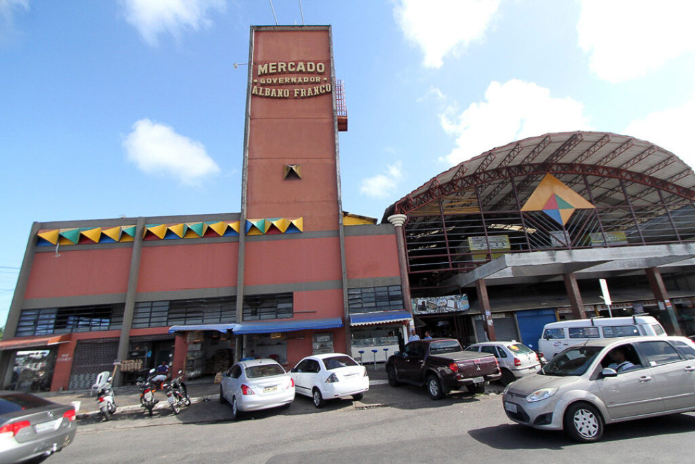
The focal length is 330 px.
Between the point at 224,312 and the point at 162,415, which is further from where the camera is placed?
the point at 224,312

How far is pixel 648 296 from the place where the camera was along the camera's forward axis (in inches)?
965

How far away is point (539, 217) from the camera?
81.1 ft

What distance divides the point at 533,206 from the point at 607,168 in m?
7.26

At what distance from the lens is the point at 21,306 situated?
16953 millimetres

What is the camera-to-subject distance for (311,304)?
17.7 meters

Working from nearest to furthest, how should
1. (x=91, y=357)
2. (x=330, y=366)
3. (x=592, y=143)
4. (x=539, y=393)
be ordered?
1. (x=539, y=393)
2. (x=330, y=366)
3. (x=91, y=357)
4. (x=592, y=143)

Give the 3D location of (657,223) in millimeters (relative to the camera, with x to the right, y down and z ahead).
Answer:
(24779, -706, 26453)

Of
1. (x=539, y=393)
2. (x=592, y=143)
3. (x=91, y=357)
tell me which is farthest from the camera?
(x=592, y=143)

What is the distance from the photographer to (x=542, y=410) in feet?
18.2

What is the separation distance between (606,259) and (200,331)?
21.7 meters

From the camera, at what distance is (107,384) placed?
34.8ft

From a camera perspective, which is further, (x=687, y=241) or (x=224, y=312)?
(x=687, y=241)

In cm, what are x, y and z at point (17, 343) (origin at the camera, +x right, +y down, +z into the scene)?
(-1528, 515, 1530)

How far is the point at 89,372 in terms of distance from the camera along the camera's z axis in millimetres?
16359

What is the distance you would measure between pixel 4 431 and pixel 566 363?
10050mm

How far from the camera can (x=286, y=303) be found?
17.9 m

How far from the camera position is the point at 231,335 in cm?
1723

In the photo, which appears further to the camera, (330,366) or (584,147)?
(584,147)

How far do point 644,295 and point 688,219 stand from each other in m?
8.68

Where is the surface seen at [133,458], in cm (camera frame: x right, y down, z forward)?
(-413, 437, 638)

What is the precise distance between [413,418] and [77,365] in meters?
17.3

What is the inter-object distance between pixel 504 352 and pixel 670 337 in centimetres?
565
